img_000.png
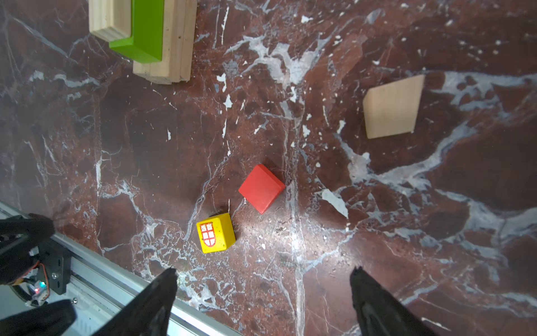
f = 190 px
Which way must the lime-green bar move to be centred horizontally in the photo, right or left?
Right.
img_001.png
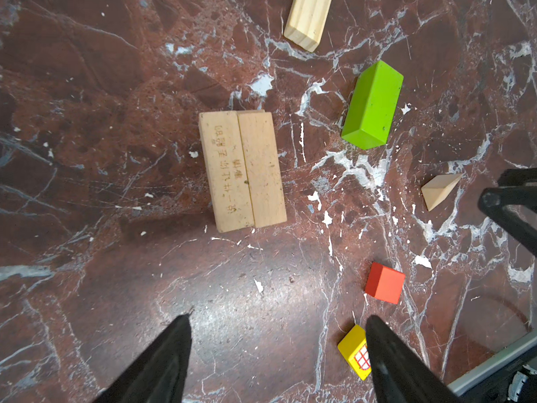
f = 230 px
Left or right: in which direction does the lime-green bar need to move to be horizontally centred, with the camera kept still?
Left.
